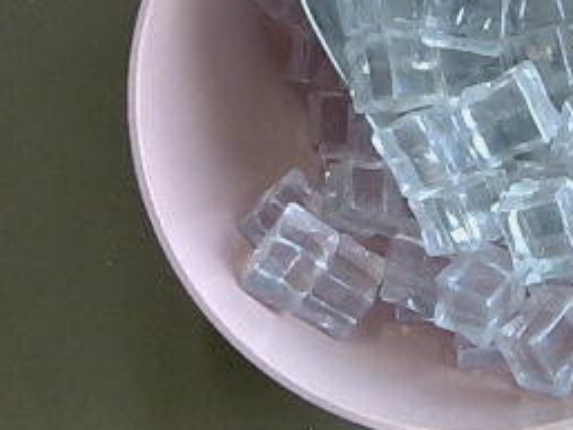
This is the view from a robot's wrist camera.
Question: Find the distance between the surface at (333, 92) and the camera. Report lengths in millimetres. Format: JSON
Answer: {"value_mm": 365}

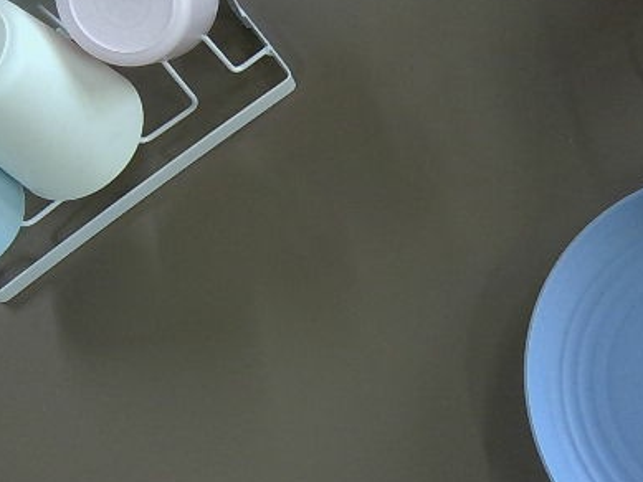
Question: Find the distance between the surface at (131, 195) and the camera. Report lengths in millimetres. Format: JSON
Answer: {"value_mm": 482}

